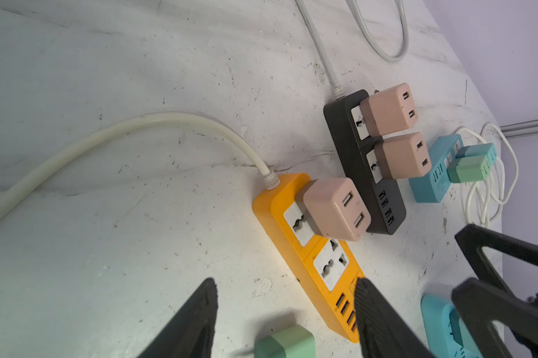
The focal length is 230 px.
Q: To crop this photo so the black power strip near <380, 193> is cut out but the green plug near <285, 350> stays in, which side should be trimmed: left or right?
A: right
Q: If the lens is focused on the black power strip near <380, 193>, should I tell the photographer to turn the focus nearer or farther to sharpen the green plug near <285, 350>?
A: nearer
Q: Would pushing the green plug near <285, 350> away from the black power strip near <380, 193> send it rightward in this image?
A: no
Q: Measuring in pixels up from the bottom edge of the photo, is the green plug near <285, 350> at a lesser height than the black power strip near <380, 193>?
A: yes
